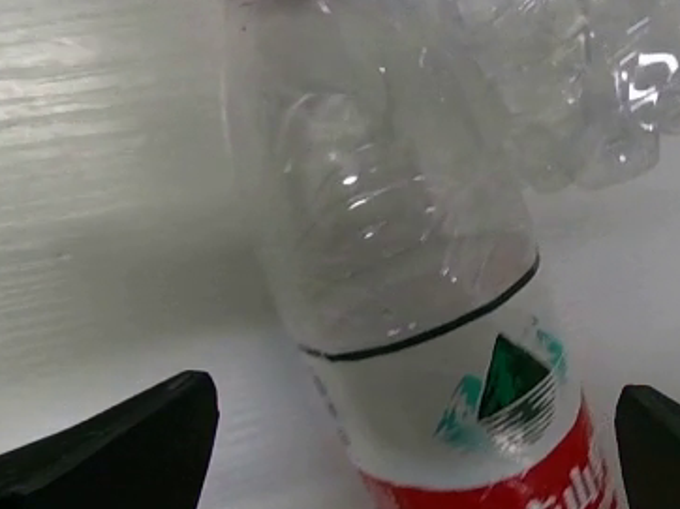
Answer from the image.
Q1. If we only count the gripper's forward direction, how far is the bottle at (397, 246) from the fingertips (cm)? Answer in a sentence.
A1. Ignoring sideways offset, the bottle at (397, 246) is ahead of the fingertips along the gripper's pointing direction by 2.6 cm.

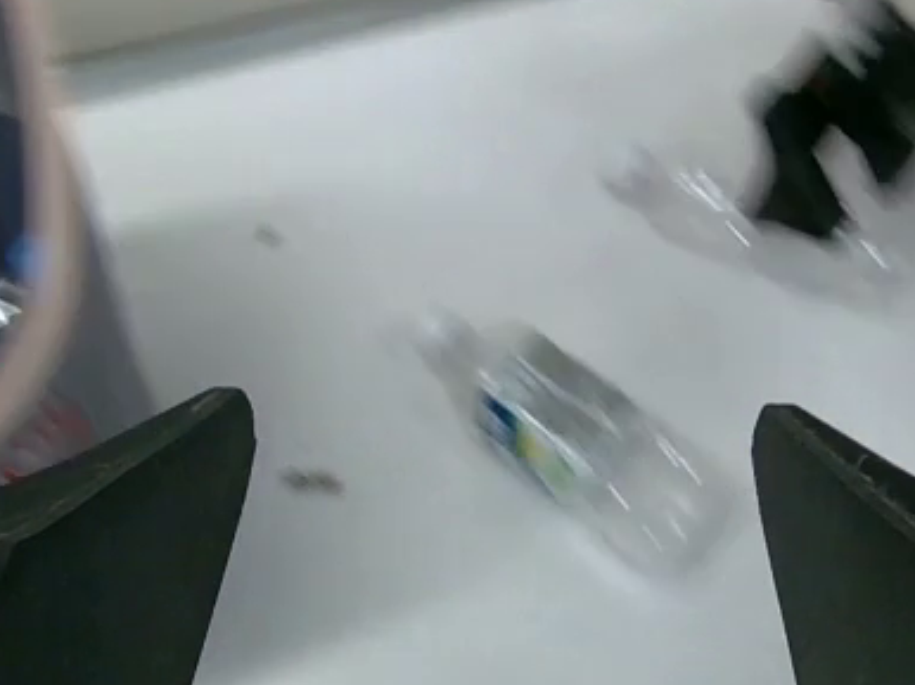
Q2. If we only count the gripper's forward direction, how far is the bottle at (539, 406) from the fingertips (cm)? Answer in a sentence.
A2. Ignoring sideways offset, the bottle at (539, 406) is ahead of the fingertips along the gripper's pointing direction by 19.3 cm.

